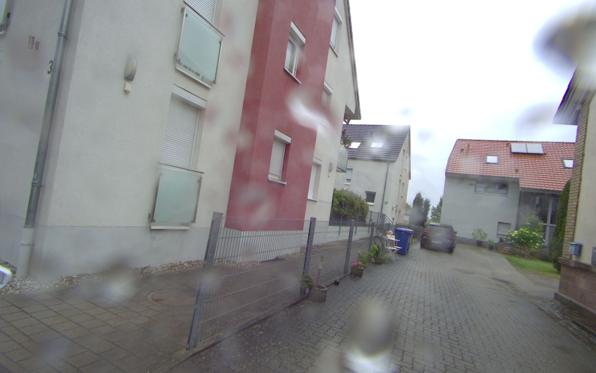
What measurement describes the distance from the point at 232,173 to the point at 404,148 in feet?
79.4

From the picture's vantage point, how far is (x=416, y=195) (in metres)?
35.7

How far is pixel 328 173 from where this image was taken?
501 inches

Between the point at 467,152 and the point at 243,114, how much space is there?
28.0 m

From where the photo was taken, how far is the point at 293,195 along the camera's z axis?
30.1ft

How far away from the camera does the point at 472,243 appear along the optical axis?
85.4ft

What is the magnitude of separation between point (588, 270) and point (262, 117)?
8405 mm

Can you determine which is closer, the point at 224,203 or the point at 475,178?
the point at 224,203

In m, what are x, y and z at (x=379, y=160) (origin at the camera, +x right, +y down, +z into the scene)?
(6.63, -2.71, 25.31)

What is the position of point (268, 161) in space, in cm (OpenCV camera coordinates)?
(-77, -81, 775)

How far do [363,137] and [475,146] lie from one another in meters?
11.2

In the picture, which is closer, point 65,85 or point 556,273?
point 65,85

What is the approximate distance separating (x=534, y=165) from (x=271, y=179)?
27069 millimetres

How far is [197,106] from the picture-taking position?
6226 mm

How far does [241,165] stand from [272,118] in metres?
1.43

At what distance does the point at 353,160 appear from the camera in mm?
26431

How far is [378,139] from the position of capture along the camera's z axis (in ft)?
93.8

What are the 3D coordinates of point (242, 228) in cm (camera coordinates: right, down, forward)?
(-132, 75, 711)

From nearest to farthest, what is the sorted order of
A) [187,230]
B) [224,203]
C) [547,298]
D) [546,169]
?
[187,230]
[224,203]
[547,298]
[546,169]

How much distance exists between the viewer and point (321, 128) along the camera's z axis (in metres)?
11.6

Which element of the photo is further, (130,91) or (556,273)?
(556,273)

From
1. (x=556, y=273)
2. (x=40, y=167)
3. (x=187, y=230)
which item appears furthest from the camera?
(x=556, y=273)

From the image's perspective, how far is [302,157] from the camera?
9.38 m
